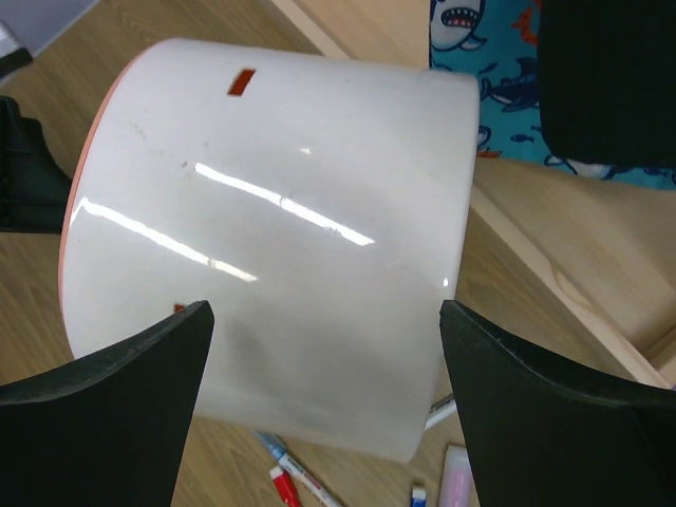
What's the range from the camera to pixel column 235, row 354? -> It's about 17.3 centimeters away.
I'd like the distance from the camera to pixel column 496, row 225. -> Close to 35.0 centimeters.
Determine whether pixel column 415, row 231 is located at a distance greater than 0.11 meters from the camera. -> Yes.
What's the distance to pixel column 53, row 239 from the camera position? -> Looks like 46.5 centimeters.
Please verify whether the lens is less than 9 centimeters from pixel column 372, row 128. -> No.
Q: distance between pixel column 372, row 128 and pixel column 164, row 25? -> They're about 45.1 centimeters apart.
